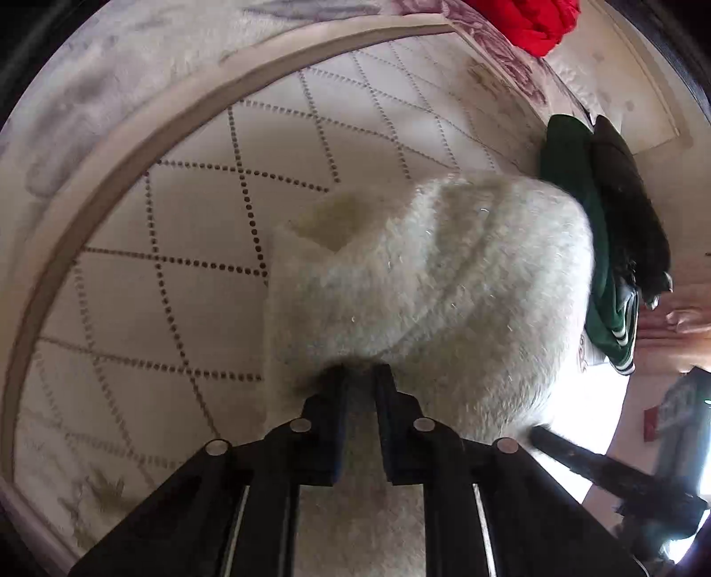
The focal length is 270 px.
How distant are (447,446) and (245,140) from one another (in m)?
0.202

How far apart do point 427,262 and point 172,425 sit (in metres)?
0.166

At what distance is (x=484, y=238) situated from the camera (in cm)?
11.7

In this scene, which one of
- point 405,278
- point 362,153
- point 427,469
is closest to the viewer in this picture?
point 427,469

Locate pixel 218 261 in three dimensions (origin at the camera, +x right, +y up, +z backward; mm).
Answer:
(-77, 27, -145)

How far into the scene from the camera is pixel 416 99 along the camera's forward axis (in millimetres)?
212

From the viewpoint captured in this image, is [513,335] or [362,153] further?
[362,153]

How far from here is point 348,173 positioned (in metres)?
0.178

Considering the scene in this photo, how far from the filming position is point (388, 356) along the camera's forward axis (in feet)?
0.390

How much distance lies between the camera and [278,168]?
161mm

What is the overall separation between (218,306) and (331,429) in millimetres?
103

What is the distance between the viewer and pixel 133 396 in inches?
4.78

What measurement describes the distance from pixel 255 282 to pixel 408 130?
182 millimetres

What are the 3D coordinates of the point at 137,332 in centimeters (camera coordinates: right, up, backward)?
(-12.6, -1.4, -12.5)

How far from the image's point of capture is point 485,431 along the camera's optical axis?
0.353ft

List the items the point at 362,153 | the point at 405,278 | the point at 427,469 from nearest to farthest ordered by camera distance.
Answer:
the point at 427,469 → the point at 405,278 → the point at 362,153

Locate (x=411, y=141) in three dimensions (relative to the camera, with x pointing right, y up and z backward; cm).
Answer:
(5.0, 14.3, -20.2)

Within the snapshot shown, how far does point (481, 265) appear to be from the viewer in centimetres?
11.7

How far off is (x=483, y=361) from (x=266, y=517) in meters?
0.106

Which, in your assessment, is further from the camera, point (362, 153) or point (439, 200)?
point (362, 153)

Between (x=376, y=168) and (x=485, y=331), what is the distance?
0.461ft

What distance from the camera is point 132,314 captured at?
0.125 m

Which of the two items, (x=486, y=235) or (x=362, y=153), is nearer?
(x=486, y=235)
